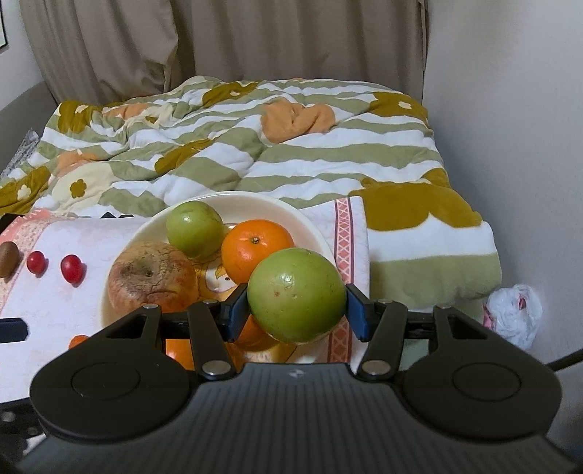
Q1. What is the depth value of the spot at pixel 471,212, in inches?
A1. 14.4 inches or so.

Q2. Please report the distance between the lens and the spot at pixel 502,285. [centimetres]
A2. It's about 53.0 centimetres away.

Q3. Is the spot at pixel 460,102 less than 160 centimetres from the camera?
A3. Yes

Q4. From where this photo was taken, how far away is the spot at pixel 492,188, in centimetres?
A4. 59.0 centimetres.

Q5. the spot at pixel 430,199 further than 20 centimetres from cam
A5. Yes

